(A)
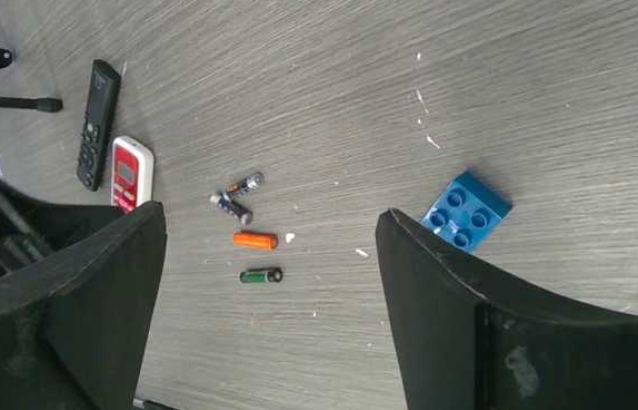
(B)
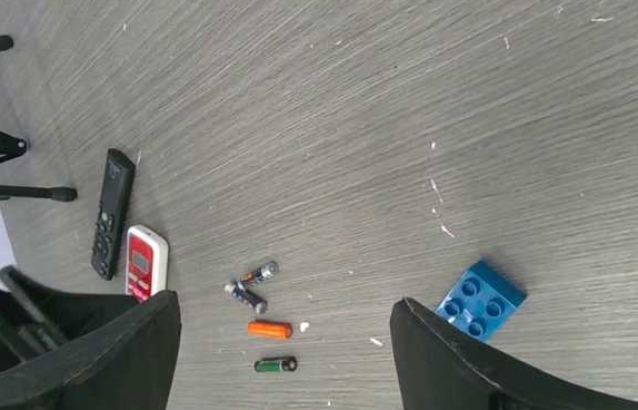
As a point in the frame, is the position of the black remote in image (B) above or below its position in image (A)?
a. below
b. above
a

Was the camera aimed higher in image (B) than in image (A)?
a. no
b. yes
b

